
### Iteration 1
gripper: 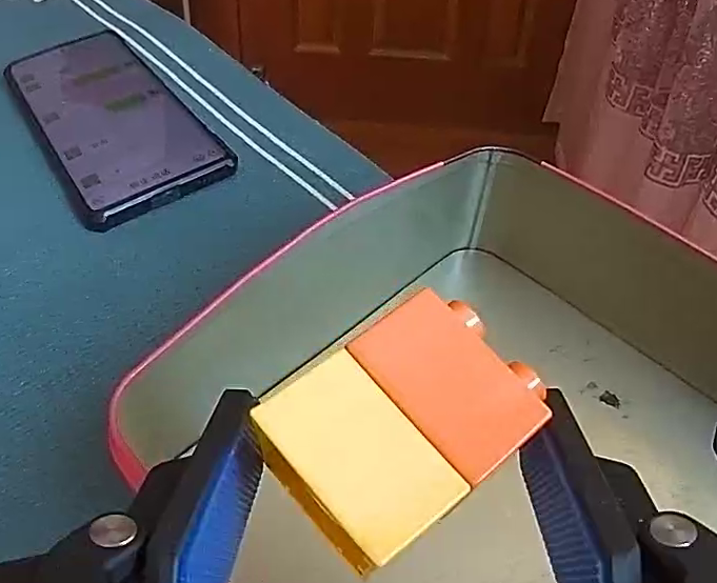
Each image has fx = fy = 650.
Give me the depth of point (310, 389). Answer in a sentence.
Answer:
I'd say 10.2 centimeters.
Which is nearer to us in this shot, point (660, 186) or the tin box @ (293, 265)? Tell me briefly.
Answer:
Should be the tin box @ (293, 265).
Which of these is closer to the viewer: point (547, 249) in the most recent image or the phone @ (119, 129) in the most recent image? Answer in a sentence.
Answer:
Point (547, 249) in the most recent image is the nearer one.

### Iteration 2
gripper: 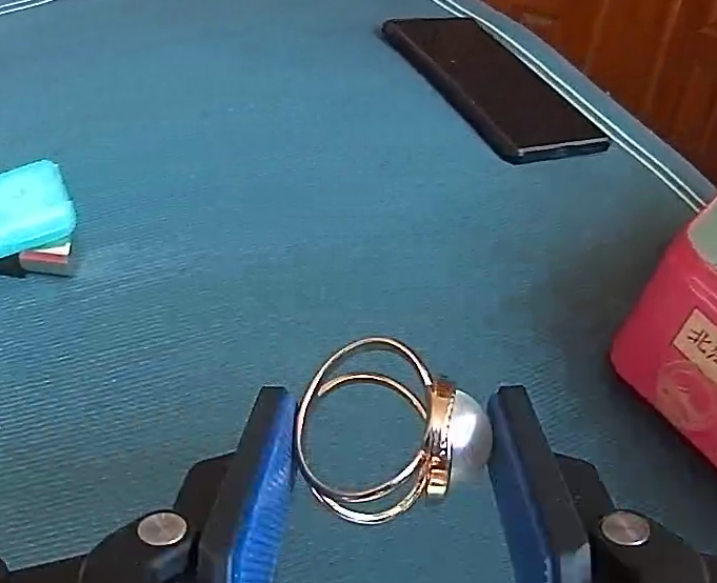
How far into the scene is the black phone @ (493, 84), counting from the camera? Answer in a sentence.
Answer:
The depth is 37.1 centimeters.

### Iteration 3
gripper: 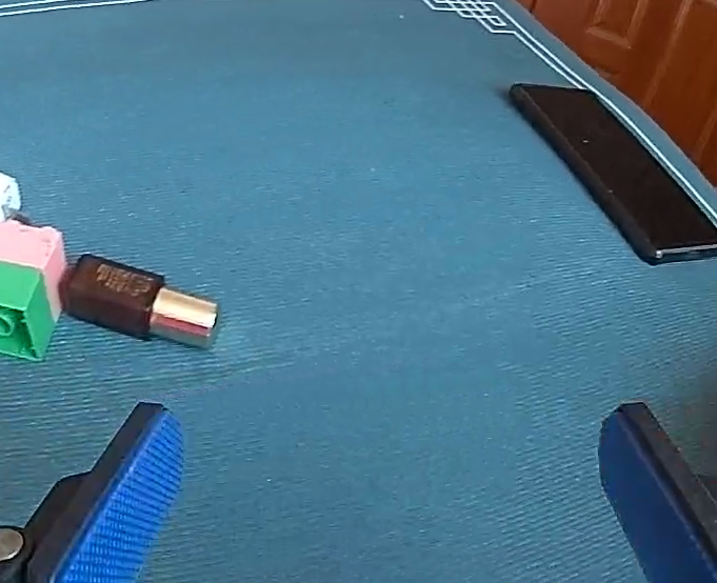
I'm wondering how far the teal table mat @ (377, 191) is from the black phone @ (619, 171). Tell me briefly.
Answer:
Just about 15.3 centimeters.
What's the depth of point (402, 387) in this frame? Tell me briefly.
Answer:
Approximately 24.1 centimeters.
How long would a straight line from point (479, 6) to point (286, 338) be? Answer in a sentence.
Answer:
I get 41.4 centimeters.

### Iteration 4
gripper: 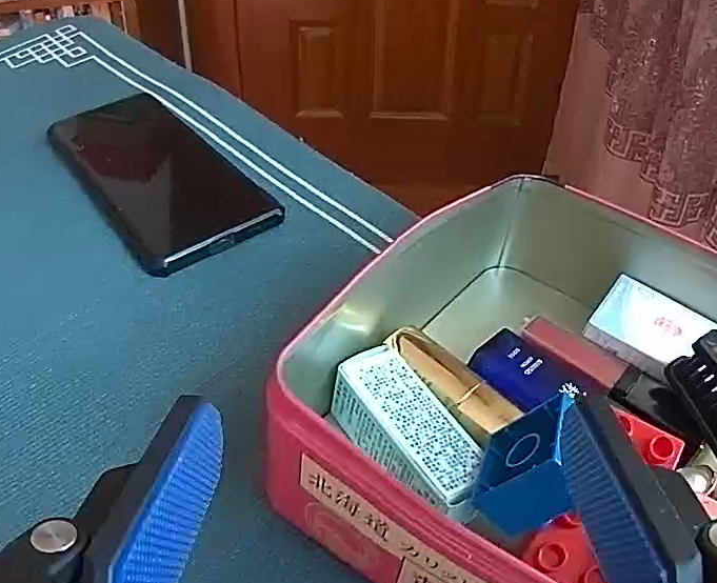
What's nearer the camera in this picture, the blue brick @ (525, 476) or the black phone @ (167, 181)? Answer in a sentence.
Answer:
It's the blue brick.
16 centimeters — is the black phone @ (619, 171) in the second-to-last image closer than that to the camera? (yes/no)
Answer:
no
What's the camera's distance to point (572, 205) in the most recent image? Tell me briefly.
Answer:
Maybe 28.1 centimeters.
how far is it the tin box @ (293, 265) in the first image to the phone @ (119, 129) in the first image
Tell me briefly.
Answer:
16.3 centimeters
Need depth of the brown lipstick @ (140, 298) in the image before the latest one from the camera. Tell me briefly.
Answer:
Roughly 22.5 centimeters from the viewpoint.
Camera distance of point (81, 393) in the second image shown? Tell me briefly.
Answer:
About 21.8 centimeters.
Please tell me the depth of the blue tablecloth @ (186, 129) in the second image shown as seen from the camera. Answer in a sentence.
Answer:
That's 33.1 centimeters.
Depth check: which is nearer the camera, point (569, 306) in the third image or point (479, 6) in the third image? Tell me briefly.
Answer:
Closer: point (569, 306) in the third image
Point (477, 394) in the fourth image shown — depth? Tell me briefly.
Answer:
Somewhere near 22.4 centimeters.
